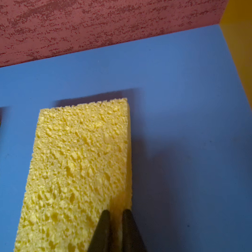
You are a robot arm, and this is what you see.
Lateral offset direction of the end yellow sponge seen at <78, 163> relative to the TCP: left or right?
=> Left.
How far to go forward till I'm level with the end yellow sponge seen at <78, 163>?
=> Approx. 23 mm.
